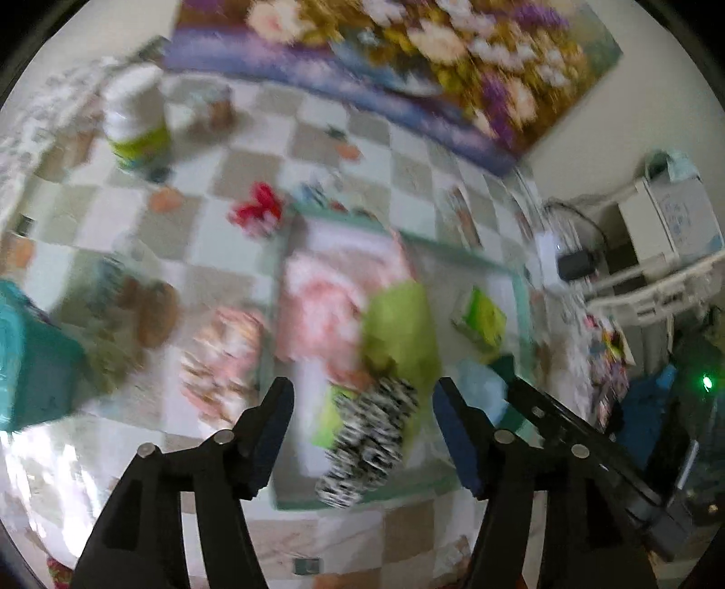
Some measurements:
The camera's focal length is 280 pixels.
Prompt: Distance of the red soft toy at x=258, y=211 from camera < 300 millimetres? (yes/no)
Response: yes

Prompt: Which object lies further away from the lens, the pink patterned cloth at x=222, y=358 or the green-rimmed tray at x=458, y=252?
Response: the green-rimmed tray

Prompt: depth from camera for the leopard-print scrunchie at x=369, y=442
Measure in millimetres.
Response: 159 millimetres

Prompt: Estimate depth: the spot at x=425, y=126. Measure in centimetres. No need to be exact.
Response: 34 centimetres

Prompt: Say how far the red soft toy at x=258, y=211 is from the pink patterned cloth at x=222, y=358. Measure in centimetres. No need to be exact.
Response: 11 centimetres

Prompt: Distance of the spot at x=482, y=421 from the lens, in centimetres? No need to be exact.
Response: 8 centimetres

